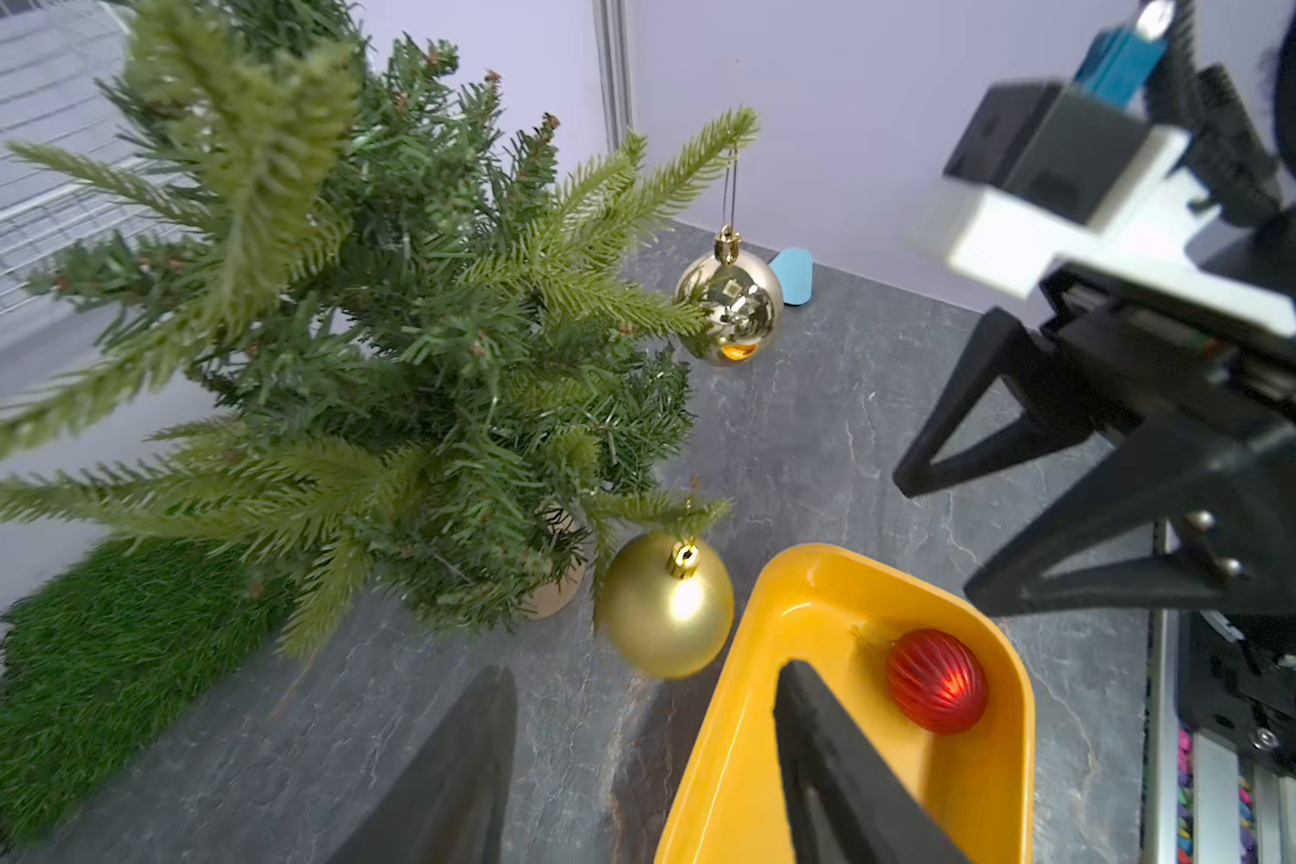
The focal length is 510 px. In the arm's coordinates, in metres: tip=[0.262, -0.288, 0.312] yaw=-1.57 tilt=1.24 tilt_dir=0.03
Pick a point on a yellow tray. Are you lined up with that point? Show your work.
Yellow tray: pixel (831, 605)
Spot straight below the gripper: (671, 861)
Error right in the image: about 0.130 m
Error up in the image: about 0.140 m
Image right, in the arm's axes = (cos(yaw), sin(yaw)) = (cos(-1.57), sin(-1.57)) = (0.001, -1.000)
Image up, in the arm's axes = (-sin(yaw), cos(yaw)) = (1.000, 0.001)
Move = error right * image right + error up * image up = 0.130 * (0.001, -1.000) + 0.140 * (1.000, 0.001) = (0.140, -0.130) m
Target = tip + move = (0.262, -0.288) + (0.140, -0.130) = (0.402, -0.418) m
Distance to move = sqrt(0.140^2 + (-0.130)^2) = 0.191 m
Lined up (within 0.02 m)? 0.191 >= 0.02, so no
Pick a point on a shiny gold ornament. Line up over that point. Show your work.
Shiny gold ornament: pixel (730, 282)
Spot straight below the gripper: (671, 861)
Error right in the image: about 0.045 m
Error up in the image: about 0.188 m
Image right, in the arm's axes = (cos(yaw), sin(yaw)) = (cos(-1.57), sin(-1.57)) = (0.001, -1.000)
Image up, in the arm's axes = (-sin(yaw), cos(yaw)) = (1.000, 0.001)
Move = error right * image right + error up * image up = 0.045 * (0.001, -1.000) + 0.188 * (1.000, 0.001) = (0.188, -0.045) m
Target = tip + move = (0.262, -0.288) + (0.188, -0.045) = (0.450, -0.333) m
Distance to move = sqrt(0.188^2 + (-0.045)^2) = 0.193 m
Already lined up (within 0.02 m)? 0.193 >= 0.02, so no
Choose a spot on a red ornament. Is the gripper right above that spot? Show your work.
Red ornament: pixel (936, 673)
Spot straight below the gripper: (671, 861)
Error right in the image: about 0.172 m
Error up in the image: about 0.081 m
Image right, in the arm's axes = (cos(yaw), sin(yaw)) = (cos(-1.57), sin(-1.57)) = (0.001, -1.000)
Image up, in the arm's axes = (-sin(yaw), cos(yaw)) = (1.000, 0.001)
Move = error right * image right + error up * image up = 0.172 * (0.001, -1.000) + 0.081 * (1.000, 0.001) = (0.081, -0.172) m
Target = tip + move = (0.262, -0.288) + (0.081, -0.172) = (0.343, -0.460) m
Distance to move = sqrt(0.081^2 + (-0.172)^2) = 0.190 m
Lined up (within 0.02 m)? 0.190 >= 0.02, so no
